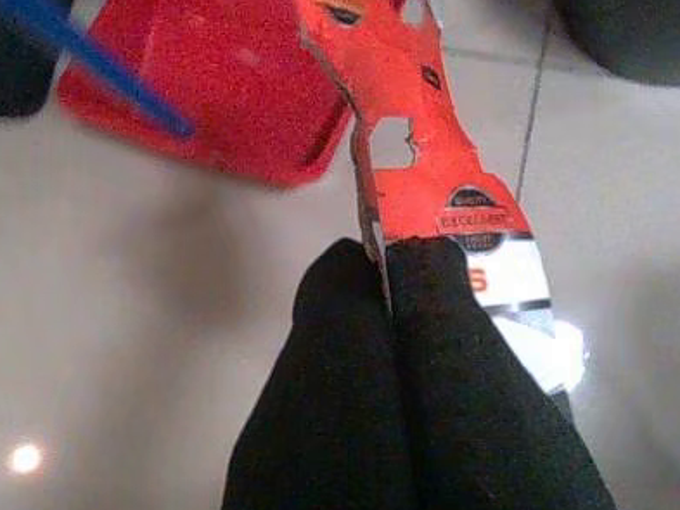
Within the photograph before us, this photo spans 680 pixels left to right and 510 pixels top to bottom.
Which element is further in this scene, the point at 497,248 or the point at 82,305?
the point at 82,305

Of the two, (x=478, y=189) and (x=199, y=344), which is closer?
(x=478, y=189)

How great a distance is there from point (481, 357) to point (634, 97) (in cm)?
65.5

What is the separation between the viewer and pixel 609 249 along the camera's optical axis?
643 mm

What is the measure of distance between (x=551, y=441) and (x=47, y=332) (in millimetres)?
701

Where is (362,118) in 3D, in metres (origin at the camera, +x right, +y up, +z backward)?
(0.004, 0.025, -0.127)

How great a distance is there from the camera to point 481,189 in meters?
0.12

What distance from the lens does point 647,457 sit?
626mm

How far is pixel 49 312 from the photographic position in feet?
2.27

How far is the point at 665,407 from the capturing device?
24.67 inches

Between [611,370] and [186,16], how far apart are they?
522 millimetres

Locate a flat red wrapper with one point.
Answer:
(393, 73)

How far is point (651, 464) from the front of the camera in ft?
2.05

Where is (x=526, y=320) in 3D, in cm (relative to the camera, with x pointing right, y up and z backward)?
(2.8, -1.0, -10.6)

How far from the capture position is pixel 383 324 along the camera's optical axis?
0.08 m

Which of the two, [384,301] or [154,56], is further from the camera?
[154,56]

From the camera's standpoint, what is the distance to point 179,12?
0.69m
